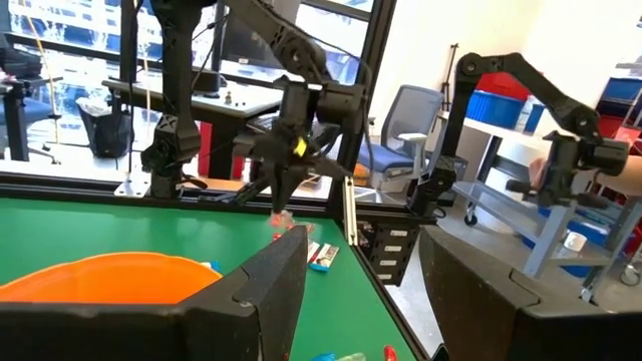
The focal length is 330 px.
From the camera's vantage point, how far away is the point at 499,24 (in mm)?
3143

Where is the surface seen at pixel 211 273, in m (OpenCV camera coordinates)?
(-0.099, 0.078, 0.283)

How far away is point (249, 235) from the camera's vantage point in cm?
60.6

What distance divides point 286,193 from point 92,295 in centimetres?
30.3

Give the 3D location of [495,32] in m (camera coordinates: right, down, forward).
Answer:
(1.684, -1.490, 3.170)

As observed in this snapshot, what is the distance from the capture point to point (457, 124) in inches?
28.57

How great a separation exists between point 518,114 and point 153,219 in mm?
2439

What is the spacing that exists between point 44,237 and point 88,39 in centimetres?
302.0

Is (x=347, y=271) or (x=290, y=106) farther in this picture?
(x=347, y=271)

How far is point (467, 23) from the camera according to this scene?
3126 millimetres

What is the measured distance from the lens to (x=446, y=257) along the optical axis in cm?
8.0

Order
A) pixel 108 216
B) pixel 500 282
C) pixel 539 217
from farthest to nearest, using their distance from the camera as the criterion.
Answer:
pixel 539 217 > pixel 108 216 > pixel 500 282

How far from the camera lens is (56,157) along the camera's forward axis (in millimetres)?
2611

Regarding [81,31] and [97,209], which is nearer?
[97,209]

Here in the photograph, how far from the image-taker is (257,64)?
42.36 inches

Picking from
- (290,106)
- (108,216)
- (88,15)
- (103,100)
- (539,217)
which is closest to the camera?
(290,106)

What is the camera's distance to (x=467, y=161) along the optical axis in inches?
118.94

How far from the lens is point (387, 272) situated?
830mm

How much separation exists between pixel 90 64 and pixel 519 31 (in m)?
3.98

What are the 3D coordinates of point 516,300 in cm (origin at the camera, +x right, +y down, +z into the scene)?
(3.5, 2.1, 5.8)

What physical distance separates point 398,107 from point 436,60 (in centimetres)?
81.1

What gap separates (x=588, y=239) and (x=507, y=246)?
0.76 meters

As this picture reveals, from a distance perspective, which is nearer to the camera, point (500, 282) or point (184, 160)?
point (500, 282)
